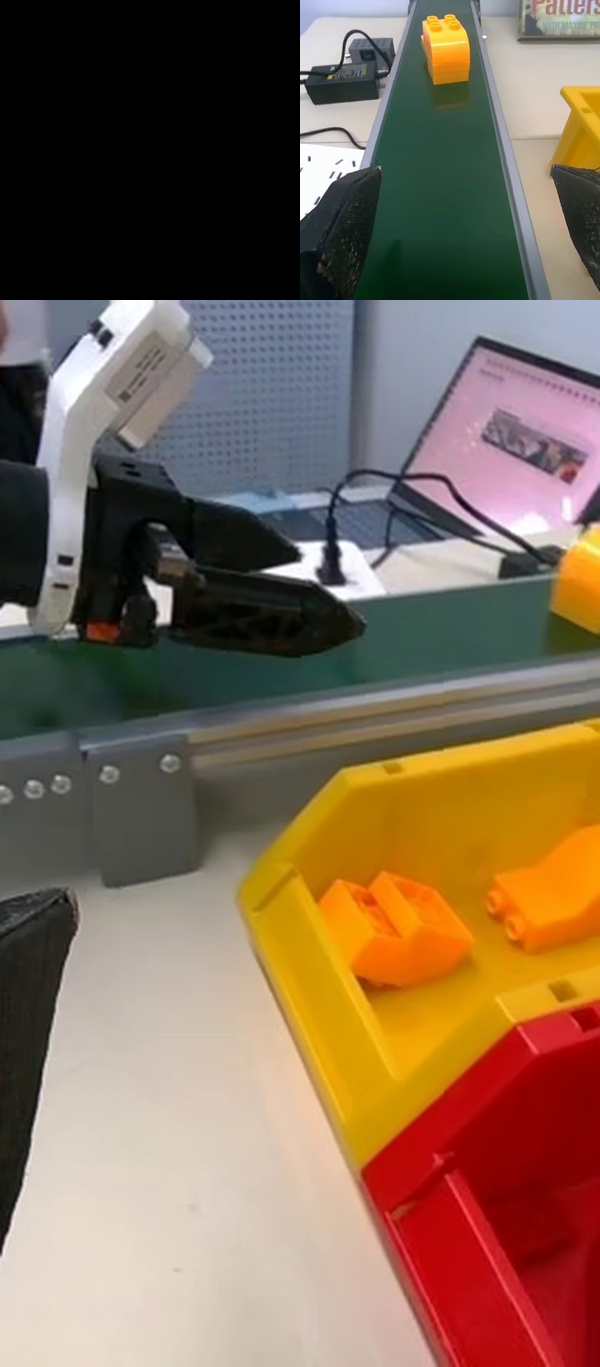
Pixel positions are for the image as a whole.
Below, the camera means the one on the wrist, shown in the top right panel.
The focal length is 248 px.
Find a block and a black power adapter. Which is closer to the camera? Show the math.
Block: at (445, 40), depth: about 20.4 cm
Black power adapter: at (343, 89), depth: about 32.0 cm
Depths: 20.4 < 32.0
Closer to the camera: block
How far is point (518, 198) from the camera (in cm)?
13.6
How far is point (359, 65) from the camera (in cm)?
33.8
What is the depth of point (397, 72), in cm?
24.2
